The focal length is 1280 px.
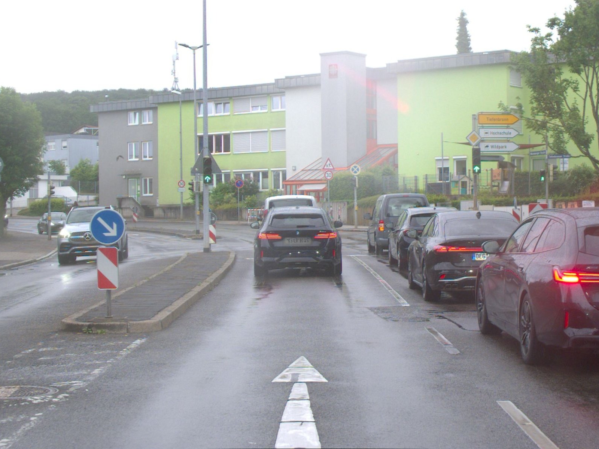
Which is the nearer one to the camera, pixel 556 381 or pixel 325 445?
pixel 325 445

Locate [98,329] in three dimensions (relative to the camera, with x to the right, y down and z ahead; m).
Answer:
(-2.37, 1.23, 15.17)

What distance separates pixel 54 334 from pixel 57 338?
15 cm

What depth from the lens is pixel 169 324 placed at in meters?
15.4

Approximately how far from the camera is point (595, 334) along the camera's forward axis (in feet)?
36.4

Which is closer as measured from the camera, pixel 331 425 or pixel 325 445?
pixel 325 445

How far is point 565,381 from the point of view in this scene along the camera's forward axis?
11.1m

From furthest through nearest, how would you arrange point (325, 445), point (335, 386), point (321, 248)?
point (321, 248)
point (335, 386)
point (325, 445)

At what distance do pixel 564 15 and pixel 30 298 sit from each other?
5499 cm

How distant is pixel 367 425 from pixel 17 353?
5482mm

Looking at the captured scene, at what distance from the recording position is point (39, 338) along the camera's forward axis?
15.3 meters

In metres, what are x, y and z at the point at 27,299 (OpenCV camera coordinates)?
(-3.25, 0.89, 15.35)

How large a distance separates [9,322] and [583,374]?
7.18 m

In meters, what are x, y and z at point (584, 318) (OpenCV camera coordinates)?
(2.45, 0.80, 11.00)

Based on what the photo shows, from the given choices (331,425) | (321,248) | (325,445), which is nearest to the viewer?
(325,445)

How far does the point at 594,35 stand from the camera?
221ft

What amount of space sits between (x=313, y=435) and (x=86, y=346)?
571cm

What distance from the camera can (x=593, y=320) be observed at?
11.2 meters

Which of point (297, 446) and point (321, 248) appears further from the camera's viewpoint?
point (321, 248)

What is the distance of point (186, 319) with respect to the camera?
16672 mm

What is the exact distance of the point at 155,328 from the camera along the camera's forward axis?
50.2 ft

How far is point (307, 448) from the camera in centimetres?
796

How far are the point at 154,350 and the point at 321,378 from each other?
8.89ft
